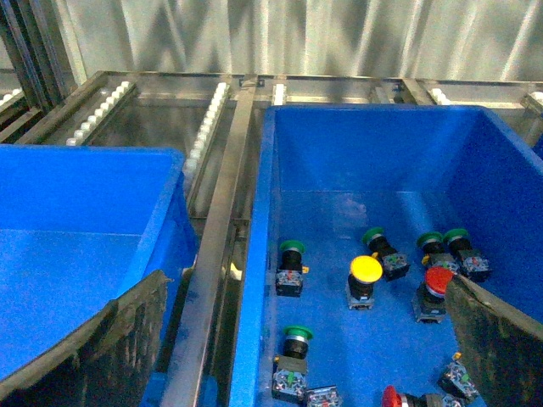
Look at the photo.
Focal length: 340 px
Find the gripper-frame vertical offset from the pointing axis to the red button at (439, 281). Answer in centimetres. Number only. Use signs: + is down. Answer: 20.3
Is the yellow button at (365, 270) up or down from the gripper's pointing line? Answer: down
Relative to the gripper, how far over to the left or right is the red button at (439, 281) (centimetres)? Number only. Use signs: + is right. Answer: 18.9
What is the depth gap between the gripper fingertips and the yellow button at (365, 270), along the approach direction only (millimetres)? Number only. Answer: 244
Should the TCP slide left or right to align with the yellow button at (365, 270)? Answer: right
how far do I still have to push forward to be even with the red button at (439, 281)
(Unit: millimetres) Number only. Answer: 223
